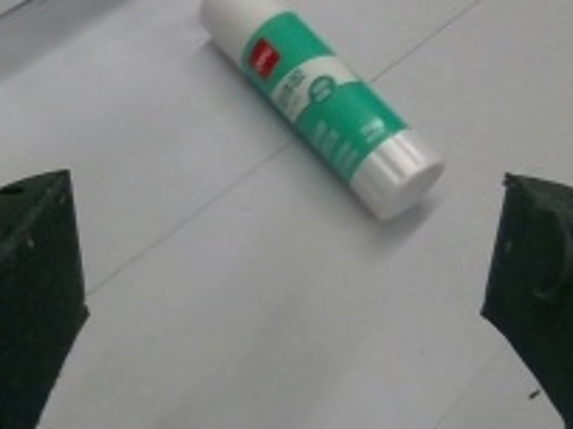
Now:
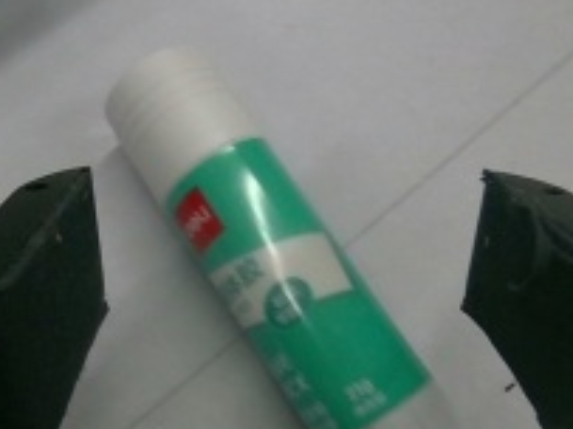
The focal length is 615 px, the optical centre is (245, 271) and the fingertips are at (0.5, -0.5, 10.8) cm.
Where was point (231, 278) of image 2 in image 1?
[286, 85]
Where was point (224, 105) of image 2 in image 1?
out of view
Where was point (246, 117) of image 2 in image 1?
[288, 3]
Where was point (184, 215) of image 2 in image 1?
[254, 58]
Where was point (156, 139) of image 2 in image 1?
[234, 21]
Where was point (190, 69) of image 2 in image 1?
out of view
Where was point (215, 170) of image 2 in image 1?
[273, 26]
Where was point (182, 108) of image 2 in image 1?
out of view
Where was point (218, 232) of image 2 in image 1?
[276, 61]
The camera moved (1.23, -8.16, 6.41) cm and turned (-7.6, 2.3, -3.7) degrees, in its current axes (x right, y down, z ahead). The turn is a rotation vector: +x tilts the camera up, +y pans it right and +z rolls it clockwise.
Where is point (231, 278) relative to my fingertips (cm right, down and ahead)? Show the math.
Same point in image 1: (286, 85)
Lens distortion: small
Without the rotation = (286, 85) rotated by (7.6, -2.3, 3.7) degrees = (278, -5)
Parallax in y = -5 − 278 = -283 px
Pixels from centre = -5 − 271 = -276 px
Depth = (focal length × move down − pixels from centre × move ahead) ÷ parallax = (615 × (-8.16) − (-276) × 6.41) ÷ (-283) = (-5018.4 − (-1769.16)) ÷ (-283) = -3249.24 ÷ (-283) = 11.5 cm
Right of the camera = (x − centre x) × depth ÷ focal length = (231 − 245) × 11.5 ÷ 615 = -0.3 cm
Down from the camera = (y − centre y) × depth ÷ focal length = (278 − 271) × 11.5 ÷ 615 = 0.1 cm
From the fingertips = (right, down, depth) − fingertips = (-0.3, 0.1, 11.5) − (0.5, -0.5, 10.8) = (-0.8, 0.6, 0.7) cm
Between the fingers? maybe
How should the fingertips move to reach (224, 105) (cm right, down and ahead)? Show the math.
Same point in image 1: out of view, so can't triangulate
Depth by eye ≈ 12.2 cm
Right of the camera = (x − centre x) × depth ÷ focal length = (224 − 245) × 12.2 ÷ 615 = -0.4 cm
Down from the camera = (y − centre y) × depth ÷ focal length = (105 − 271) × 12.2 ÷ 615 = -3.3 cm
From the fingertips = (right, down, depth) − fingertips = (-0.4, -3.3, 12.2) − (0.5, -0.5, 10.8) = (-0.9, -2.8, 1.4) cm
Between the fingers? no
